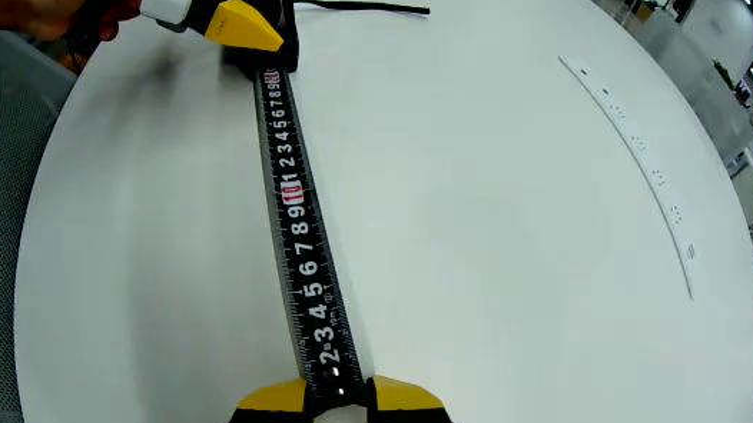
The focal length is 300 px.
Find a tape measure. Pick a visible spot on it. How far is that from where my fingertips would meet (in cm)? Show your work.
Where the fingertips would meet: pixel (351, 375), depth ~ 12.5 cm
Tape measure: pixel (321, 335), depth ~ 11.3 cm
Ahead = object depth - fingertip depth = 11.3 - 12.5 = -1.2 cm
Right of the fingertips ~ -1.2 cm
Down from the fingertips ~ -2.4 cm
Distance = sqrt(ahead**2 + right**2 + down**2) = sqrt((-1.2)**2 + (-1.2)**2 + (-2.4)**2) = 2.9 cm
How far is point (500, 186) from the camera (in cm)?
16.7
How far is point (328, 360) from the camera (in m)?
0.11
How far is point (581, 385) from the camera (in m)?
0.12
